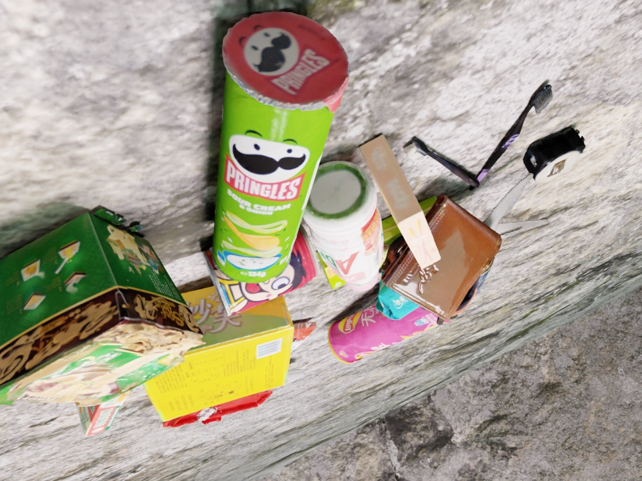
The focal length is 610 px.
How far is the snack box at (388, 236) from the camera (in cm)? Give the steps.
Edges: (319, 258), (437, 198)
Actual span across the view ≈ 16.0 cm
Span in pixels = √((437 - 319)² + (258 - 198)²) = 132 px
Depth = focal length × actual span / span in pixels = 610 × 16.0 / 132 = 73.9 cm
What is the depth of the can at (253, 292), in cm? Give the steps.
Edges: (213, 284), (309, 246)
Actual span across the view ≈ 9.8 cm
Span in pixels = √((309 - 213)² + (284 - 246)²) = 103 px
Depth = focal length × actual span / span in pixels = 610 × 9.8 / 103 = 58.0 cm
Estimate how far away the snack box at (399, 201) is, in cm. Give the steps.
Edges: (370, 139), (432, 265)
Actual span across the view ≈ 13.7 cm
Span in pixels = √((432 - 370)² + (265 - 139)²) = 140 px
Depth = focal length × actual span / span in pixels = 610 × 13.7 / 140 = 59.7 cm
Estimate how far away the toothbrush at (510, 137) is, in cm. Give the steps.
Edges: (551, 86), (476, 177)
Actual span across the view ≈ 13.0 cm
Span in pixels = √((551 - 476)² + (177 - 86)²) = 118 px
Depth = focal length × actual span / span in pixels = 610 × 13.0 / 118 = 67.2 cm
